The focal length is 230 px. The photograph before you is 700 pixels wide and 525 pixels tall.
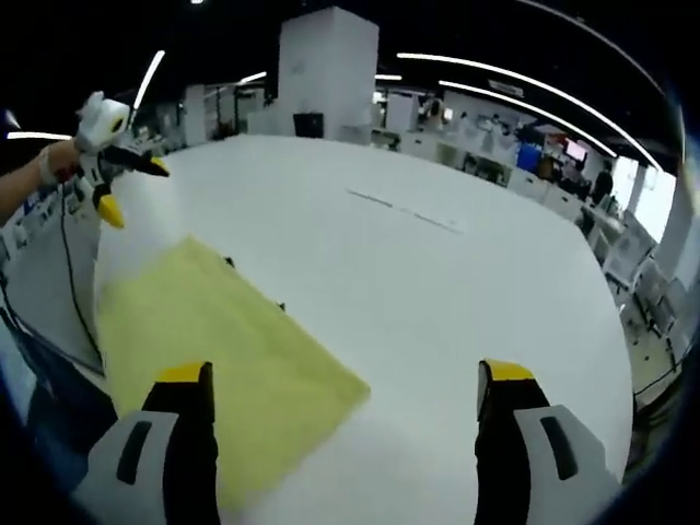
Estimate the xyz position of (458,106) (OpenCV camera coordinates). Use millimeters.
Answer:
(2957, -4089, 4478)

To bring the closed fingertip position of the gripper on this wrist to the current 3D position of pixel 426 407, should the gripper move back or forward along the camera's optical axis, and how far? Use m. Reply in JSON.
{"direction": "forward", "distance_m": 0.033}

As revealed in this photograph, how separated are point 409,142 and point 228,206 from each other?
7.160 feet

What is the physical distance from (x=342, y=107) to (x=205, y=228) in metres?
2.909

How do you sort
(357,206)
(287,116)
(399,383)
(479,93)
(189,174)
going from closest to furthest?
(399,383) → (357,206) → (189,174) → (287,116) → (479,93)

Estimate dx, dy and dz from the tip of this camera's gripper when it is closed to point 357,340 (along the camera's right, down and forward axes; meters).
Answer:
(0.000, 0.019, 0.089)

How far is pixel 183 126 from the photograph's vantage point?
13.682ft

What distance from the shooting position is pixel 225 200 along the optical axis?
0.479 m

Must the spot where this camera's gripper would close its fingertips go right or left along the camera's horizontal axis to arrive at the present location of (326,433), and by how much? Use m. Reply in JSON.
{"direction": "left", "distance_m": 0.025}

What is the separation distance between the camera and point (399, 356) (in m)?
0.204

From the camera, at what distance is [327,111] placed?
7.910 feet

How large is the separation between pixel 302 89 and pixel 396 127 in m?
1.453

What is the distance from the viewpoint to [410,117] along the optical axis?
2023 millimetres

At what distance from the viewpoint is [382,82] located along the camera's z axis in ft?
15.205

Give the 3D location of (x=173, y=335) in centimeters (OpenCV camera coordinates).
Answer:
(-18.7, 7.8, 19.3)

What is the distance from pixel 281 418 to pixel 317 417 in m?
0.029

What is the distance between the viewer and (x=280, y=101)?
2.718 m

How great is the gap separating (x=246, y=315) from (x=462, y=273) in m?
0.289

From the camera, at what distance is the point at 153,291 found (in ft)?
0.781

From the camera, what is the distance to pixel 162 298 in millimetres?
231

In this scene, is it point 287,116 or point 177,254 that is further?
point 287,116

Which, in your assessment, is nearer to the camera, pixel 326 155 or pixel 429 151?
pixel 326 155

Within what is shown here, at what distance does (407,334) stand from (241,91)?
22.862 ft

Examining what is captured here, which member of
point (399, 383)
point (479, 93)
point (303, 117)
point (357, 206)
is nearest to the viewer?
point (399, 383)

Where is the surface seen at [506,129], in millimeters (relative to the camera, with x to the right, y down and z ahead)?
(4044, -3354, 4013)

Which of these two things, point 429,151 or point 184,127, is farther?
point 184,127

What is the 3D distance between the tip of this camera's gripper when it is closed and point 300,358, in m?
0.092
